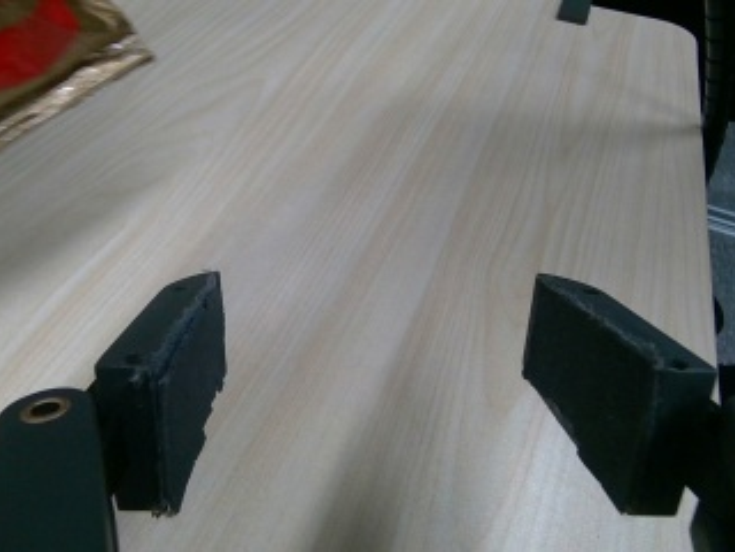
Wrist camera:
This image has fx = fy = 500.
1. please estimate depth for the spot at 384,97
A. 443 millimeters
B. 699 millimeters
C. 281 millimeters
C
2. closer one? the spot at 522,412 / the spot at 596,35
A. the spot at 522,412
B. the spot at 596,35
A
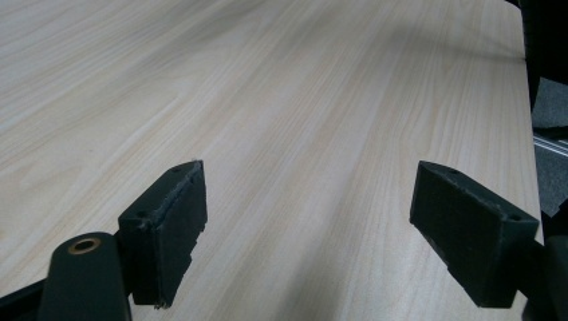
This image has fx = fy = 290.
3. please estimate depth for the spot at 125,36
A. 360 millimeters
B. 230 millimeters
B
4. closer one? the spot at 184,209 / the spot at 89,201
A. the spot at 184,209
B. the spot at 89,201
A
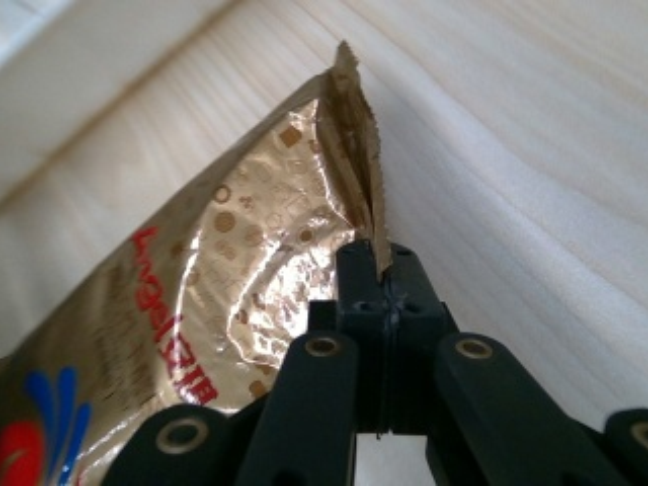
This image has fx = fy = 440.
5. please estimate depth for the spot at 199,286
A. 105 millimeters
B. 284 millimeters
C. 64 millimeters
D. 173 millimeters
A
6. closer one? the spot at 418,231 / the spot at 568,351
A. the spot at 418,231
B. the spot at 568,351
B
